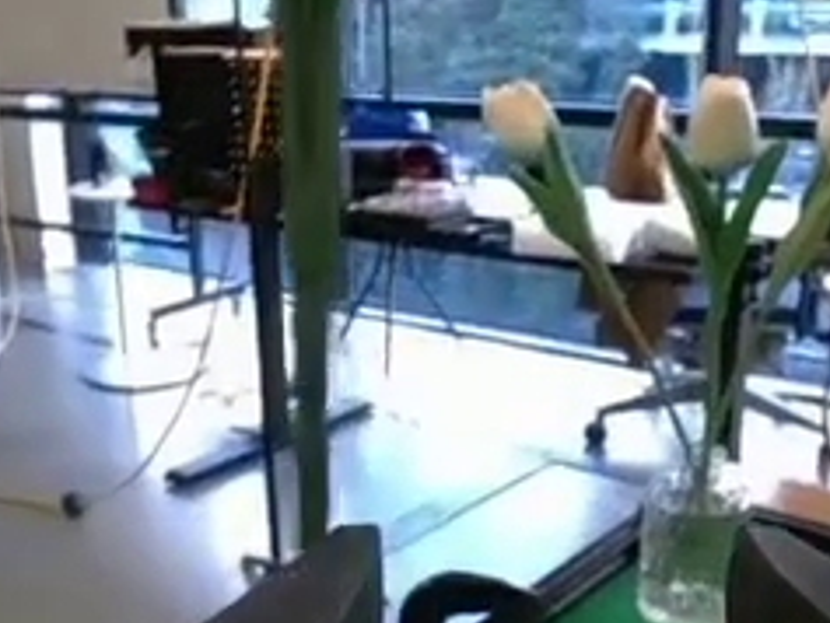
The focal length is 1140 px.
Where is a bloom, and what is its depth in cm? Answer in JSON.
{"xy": [719, 138], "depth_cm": 51.3}
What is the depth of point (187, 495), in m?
2.901
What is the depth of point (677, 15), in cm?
365.1
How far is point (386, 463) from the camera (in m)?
3.197
